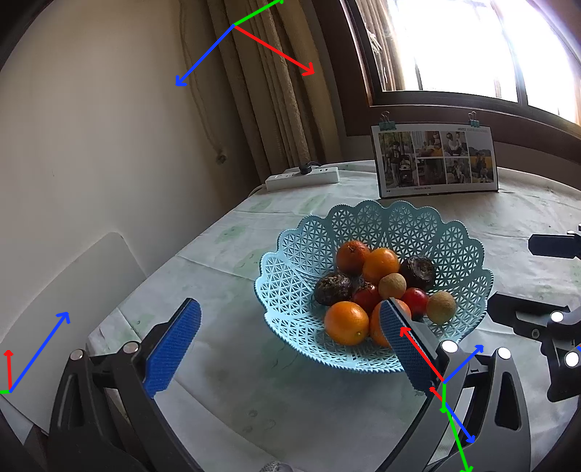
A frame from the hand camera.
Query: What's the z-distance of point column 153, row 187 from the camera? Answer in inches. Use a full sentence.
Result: Seen from the camera, point column 153, row 187 lies at a depth of 23.5 inches.
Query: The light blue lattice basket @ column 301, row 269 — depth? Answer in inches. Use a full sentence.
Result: The range from the camera to the light blue lattice basket @ column 301, row 269 is 9.7 inches.
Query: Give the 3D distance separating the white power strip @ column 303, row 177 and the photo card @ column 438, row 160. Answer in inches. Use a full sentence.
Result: In the real scene, the white power strip @ column 303, row 177 and the photo card @ column 438, row 160 are separated by 12.5 inches, point to point.
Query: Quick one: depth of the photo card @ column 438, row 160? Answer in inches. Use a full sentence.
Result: From the lens, the photo card @ column 438, row 160 is about 13.6 inches away.
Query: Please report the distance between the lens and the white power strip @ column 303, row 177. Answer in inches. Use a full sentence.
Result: The z-distance from the camera to the white power strip @ column 303, row 177 is 21.0 inches.
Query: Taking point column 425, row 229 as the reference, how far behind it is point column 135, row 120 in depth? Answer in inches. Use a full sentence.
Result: Compared with point column 425, row 229, point column 135, row 120 is farther from the lens by 10.6 inches.
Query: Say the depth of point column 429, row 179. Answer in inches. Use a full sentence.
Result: The estimated depth of point column 429, row 179 from the camera is 14.2 inches.
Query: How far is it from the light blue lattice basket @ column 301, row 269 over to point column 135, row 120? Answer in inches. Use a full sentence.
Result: The distance of the light blue lattice basket @ column 301, row 269 from point column 135, row 120 is about 26.6 inches.
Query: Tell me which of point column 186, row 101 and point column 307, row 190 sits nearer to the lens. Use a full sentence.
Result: Point column 186, row 101 and point column 307, row 190 differ in depth, and the closer of them is point column 307, row 190.
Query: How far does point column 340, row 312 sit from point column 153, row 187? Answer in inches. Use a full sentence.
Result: Measured point to point, point column 153, row 187 and point column 340, row 312 are 26.5 inches apart.
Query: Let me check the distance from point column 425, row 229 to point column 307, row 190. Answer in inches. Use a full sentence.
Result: Measured in 3D, the distance from point column 425, row 229 to point column 307, row 190 is 12.9 inches.
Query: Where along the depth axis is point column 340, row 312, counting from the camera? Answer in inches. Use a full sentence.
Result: Seen from the camera, point column 340, row 312 lies at a depth of 6.5 inches.
